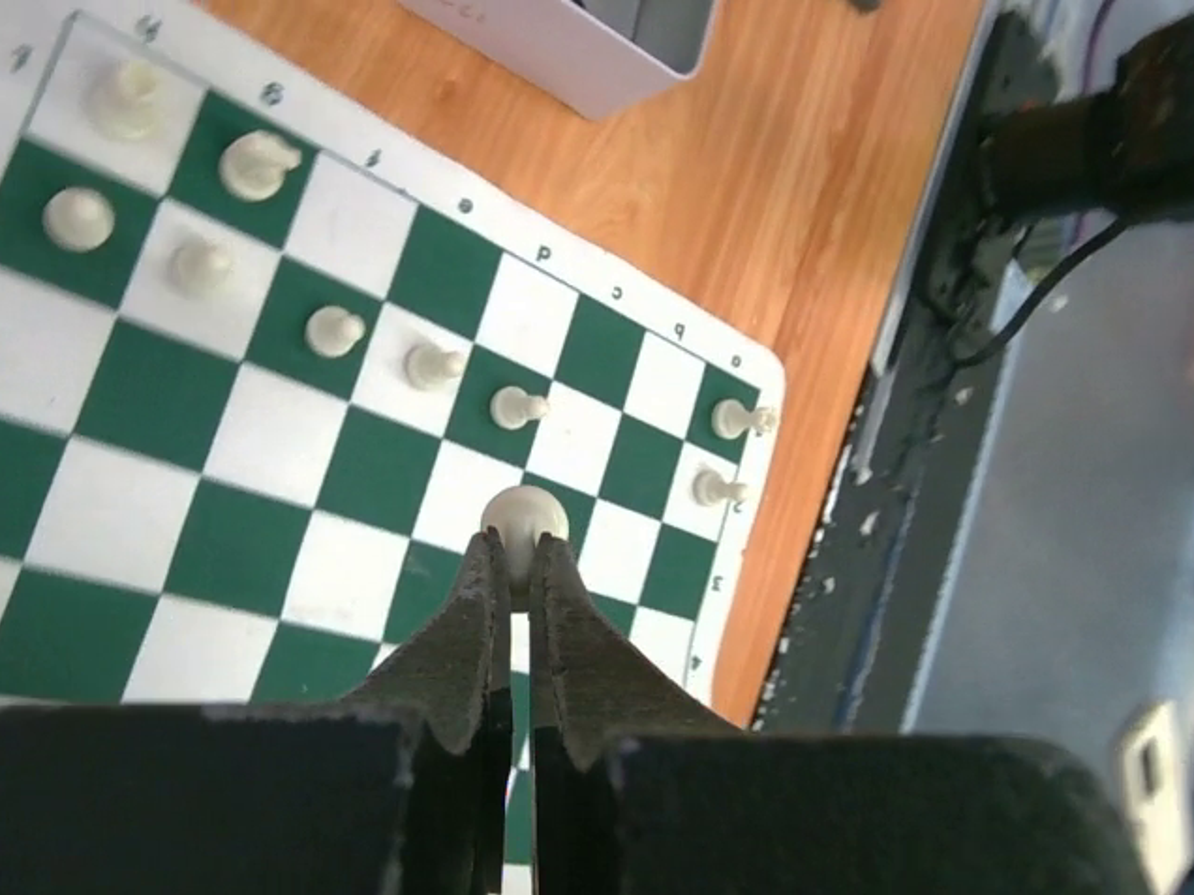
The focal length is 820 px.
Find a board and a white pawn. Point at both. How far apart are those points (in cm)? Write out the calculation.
Board: at (104, 505), depth ≈ 23.2 cm
White pawn: at (76, 216), depth ≈ 22.2 cm
Difference across the image ≈ 8.0 cm
Depth difference = 23.2 − 22.2 = 1.0 cm
Total distance = √(difference across the image² + depth difference²) = √(8.0² + 1.0²) = 8.1 cm
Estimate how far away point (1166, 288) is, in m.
0.635
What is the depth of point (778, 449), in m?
0.392
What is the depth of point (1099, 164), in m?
0.409
